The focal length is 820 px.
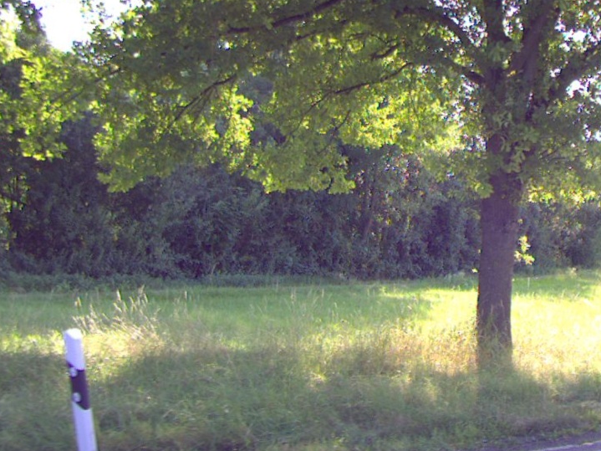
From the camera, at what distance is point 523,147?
1223 centimetres

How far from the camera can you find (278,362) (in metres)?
10.2

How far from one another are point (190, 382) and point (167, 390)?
41 cm

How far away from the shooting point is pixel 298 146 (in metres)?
16.3

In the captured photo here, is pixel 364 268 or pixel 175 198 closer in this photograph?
pixel 175 198

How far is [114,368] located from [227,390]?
6.03ft

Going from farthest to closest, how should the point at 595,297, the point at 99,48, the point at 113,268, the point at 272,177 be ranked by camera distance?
the point at 595,297, the point at 113,268, the point at 272,177, the point at 99,48

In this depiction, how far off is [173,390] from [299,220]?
28.6m

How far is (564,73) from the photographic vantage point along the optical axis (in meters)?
11.9

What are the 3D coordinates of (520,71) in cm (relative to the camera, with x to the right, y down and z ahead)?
(328, -220, 1217)

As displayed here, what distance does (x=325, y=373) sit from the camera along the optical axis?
9.55m

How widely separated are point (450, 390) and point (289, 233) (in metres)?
28.7

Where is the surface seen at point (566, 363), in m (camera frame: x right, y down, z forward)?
(3.44, 1.71, 10.44)

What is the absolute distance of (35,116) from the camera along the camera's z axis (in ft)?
39.2

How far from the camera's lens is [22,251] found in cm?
2725

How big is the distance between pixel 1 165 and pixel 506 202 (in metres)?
19.8

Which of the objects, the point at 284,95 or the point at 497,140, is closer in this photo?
the point at 497,140

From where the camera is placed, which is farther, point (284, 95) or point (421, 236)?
point (421, 236)

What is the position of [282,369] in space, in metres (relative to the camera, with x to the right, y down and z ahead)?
(-0.20, 1.65, 9.76)

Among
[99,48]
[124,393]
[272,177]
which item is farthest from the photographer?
[272,177]

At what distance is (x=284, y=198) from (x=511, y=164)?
25115mm

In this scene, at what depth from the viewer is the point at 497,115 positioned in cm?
1118

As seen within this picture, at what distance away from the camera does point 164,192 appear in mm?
31711
